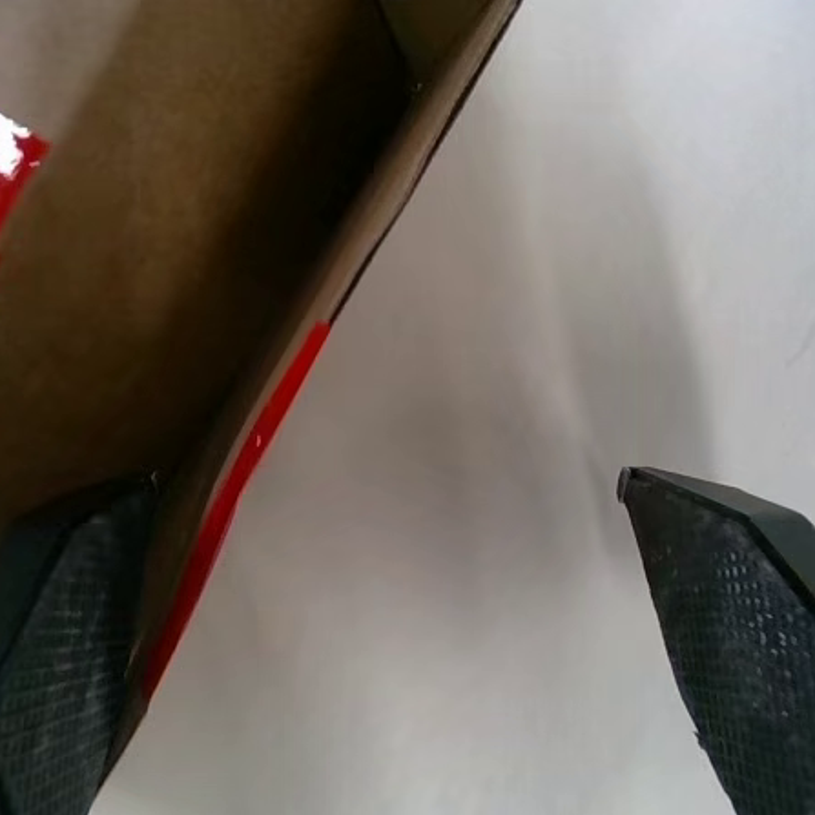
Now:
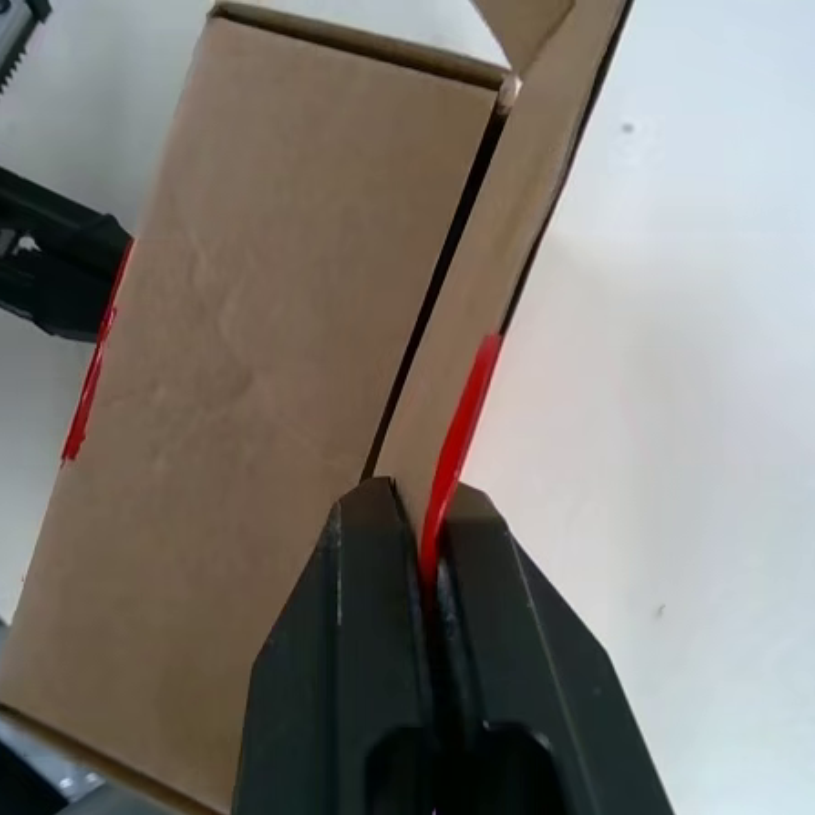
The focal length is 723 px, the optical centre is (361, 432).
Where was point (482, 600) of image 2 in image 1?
on the gripper
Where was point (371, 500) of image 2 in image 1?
on the gripper
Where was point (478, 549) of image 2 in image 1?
on the gripper
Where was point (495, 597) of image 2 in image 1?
on the gripper
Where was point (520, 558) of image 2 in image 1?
on the gripper
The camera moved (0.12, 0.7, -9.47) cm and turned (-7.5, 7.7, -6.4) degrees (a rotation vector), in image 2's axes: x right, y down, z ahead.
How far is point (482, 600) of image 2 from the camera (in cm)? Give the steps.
Same point in image 1: it moves with the camera, so can't triangulate
Estimated depth ≈ 6.4 cm
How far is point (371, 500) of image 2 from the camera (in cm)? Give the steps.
Same point in image 1: it moves with the camera, so can't triangulate
Estimated depth ≈ 7.8 cm
